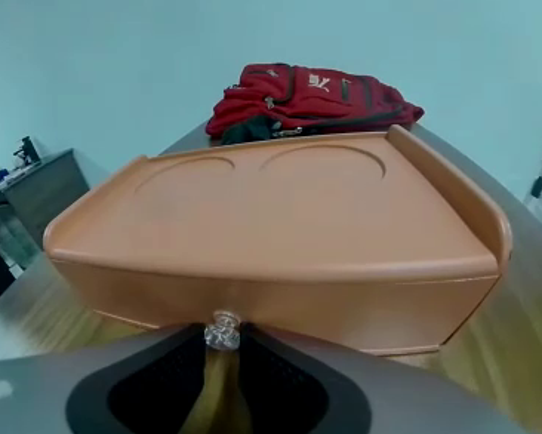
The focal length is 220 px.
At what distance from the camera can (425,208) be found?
0.329 ft

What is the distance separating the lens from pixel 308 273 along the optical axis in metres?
0.081

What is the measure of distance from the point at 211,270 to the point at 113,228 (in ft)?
0.261

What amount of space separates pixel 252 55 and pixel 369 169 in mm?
771

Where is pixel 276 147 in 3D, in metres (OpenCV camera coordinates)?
(0.005, -0.059, 0.187)

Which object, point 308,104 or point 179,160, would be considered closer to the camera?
point 179,160

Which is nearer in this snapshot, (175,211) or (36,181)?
(175,211)

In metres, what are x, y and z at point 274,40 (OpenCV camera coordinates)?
(0.035, -0.590, 0.653)

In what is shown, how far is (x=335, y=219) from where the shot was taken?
10.3 centimetres

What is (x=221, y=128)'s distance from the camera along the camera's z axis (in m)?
0.486

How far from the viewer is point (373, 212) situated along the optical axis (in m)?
0.104

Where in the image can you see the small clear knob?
(221, 331)

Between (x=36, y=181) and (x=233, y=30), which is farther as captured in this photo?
(x=36, y=181)

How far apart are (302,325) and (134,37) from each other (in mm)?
1063

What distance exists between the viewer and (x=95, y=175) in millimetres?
1038

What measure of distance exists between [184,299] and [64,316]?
0.144m

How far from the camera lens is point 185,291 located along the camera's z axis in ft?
0.345

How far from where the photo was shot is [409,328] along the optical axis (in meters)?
0.096
